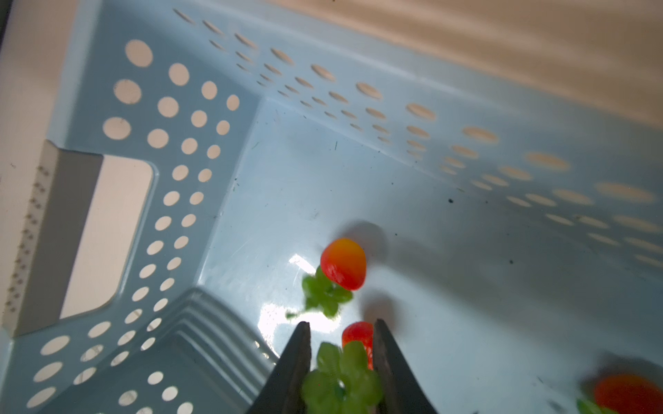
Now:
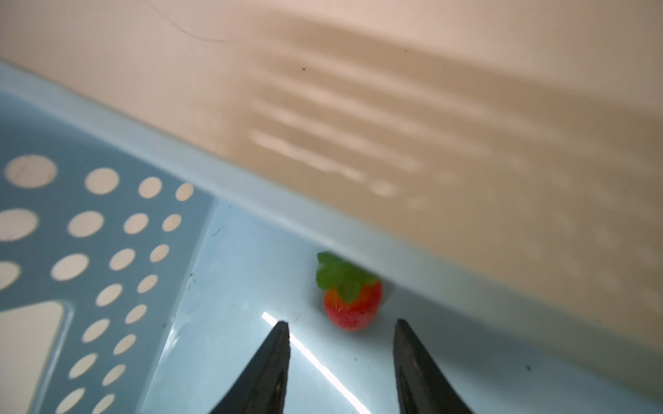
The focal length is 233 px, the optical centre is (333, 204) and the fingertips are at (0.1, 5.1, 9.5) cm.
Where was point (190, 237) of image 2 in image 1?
[235, 145]
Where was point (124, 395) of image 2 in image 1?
[186, 263]
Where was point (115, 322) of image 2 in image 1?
[183, 198]
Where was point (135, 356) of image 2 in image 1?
[195, 235]
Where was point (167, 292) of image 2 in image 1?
[217, 189]
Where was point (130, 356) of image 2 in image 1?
[191, 232]
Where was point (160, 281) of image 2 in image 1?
[213, 177]
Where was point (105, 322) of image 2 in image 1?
[177, 194]
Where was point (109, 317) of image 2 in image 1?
[179, 192]
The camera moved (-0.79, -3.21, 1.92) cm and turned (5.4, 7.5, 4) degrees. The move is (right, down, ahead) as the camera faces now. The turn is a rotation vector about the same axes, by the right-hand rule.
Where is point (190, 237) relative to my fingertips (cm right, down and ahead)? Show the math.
Match in image 1: (235, 145)
Lens distortion: small, but non-square pixels can throw off triangulation
Depth ≈ 12.2 cm
Right of the camera = (x - centre x) × depth / focal length = (190 - 333) × 12.2 / 233 = -7.5 cm
Down from the camera = (y - centre y) × depth / focal length = (237 - 204) × 12.2 / 233 = 1.7 cm
From the fingertips = (right, down, depth) - fingertips = (-7.5, 1.7, 12.2) - (0.1, 5.1, 9.5) = (-7.6, -3.4, 2.7) cm
Between the fingers? no
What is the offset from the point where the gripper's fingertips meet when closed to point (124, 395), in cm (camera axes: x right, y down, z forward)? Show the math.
Match in image 1: (186, 263)
Lens distortion: small
With the camera's turn undone = (186, 263) rotated by (-5.4, -7.5, -4) degrees = (139, 307)
Shift in y = 307 - 395 = -88 px
Pixels from centre = 307 - 204 = 103 px
Depth = (focal length × move down - pixels from centre × move ahead) / shift = (233 × (-3.21) - 103 × 1.92) / (-88) = (-747.93 - 197.76) / (-88) = -945.69 / (-88) = 10.7 cm
Right of the camera ≈ -9.6 cm
Down from the camera ≈ 8.2 cm
From the fingertips = (right, down, depth) - fingertips = (-9.6, 8.2, 10.7) - (0.1, 5.1, 9.5) = (-9.7, 3.1, 1.2) cm
Between the fingers? no
